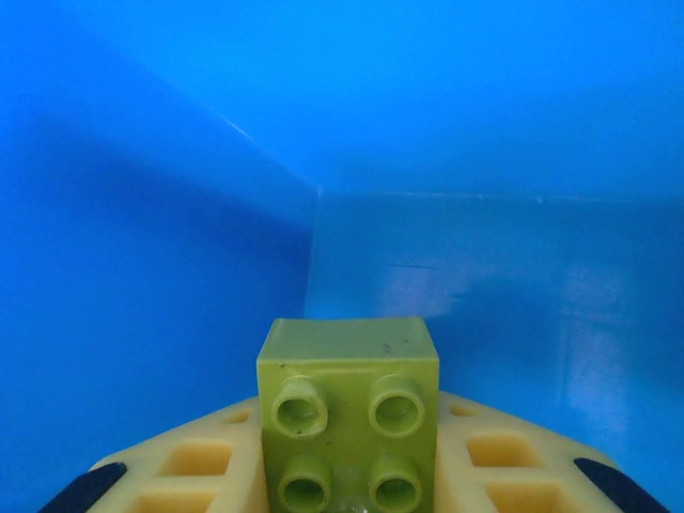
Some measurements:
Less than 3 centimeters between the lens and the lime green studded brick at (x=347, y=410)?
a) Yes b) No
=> b
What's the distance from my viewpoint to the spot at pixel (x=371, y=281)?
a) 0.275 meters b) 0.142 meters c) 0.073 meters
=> b
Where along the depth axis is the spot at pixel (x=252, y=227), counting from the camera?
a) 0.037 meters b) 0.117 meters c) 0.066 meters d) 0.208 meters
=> b
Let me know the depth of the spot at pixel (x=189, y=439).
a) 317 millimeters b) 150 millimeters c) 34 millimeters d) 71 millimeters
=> d
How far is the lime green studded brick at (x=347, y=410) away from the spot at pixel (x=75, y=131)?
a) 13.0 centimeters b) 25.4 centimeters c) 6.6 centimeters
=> c
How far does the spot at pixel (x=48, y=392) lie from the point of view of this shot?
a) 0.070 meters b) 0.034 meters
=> a
